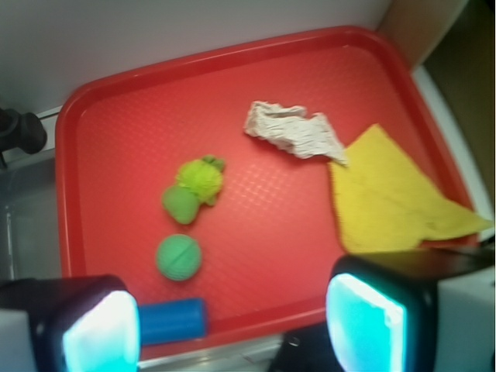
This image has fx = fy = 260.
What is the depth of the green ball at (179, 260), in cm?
22.0
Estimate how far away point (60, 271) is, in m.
0.253
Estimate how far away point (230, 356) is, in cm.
22.4
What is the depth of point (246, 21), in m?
0.276
